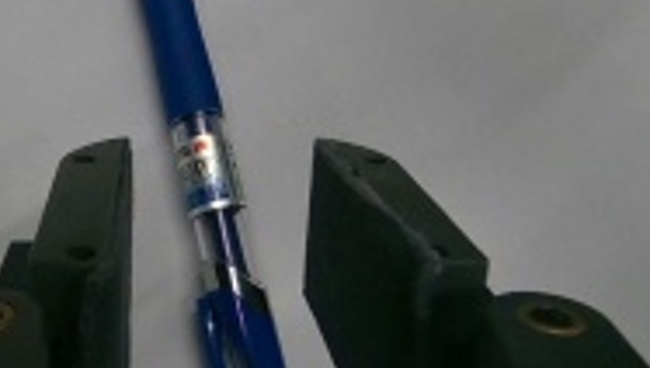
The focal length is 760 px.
The pen at column 199, row 130 appears at a camera distance of 6.0 inches.
Measured from the camera, the closer of the surface at column 33, row 196 and the surface at column 258, row 26 is the surface at column 33, row 196.
From the viewpoint of this photo, the surface at column 446, row 286 is 3.1 inches away.
The distance from the camera to the surface at column 488, row 230 is 7.8 inches.
In this image, the depth of the surface at column 443, row 348 is roughly 3.2 inches.
The segment joining the pen at column 199, row 130 and the surface at column 33, row 196 has a length of 1.4 inches.
The distance from the camera to the surface at column 57, row 112 is 5.7 inches.
In this image, the depth of the surface at column 290, row 345 is roughly 6.2 inches.
